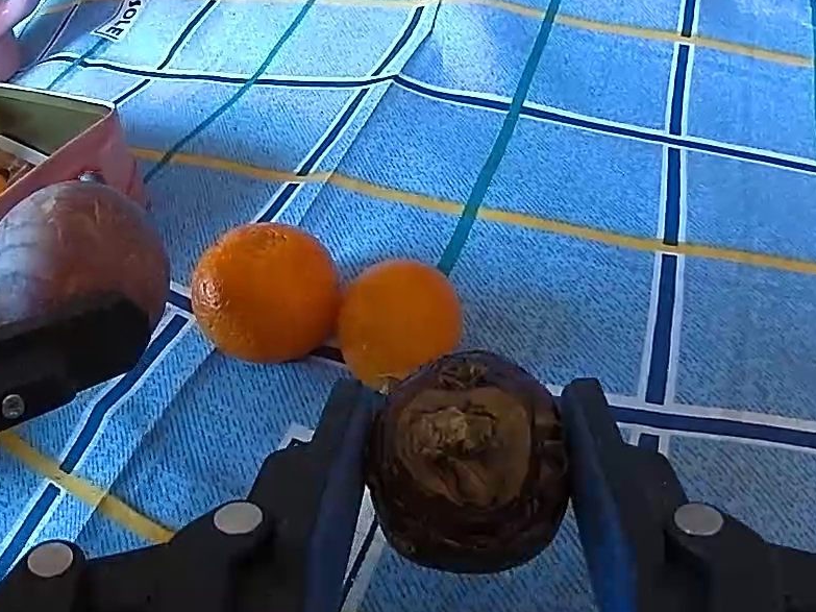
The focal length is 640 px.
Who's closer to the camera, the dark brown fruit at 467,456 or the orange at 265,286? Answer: The dark brown fruit is closest.
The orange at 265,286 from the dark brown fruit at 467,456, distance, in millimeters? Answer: Approximately 99 millimeters.
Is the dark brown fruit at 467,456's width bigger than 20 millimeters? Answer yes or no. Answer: yes
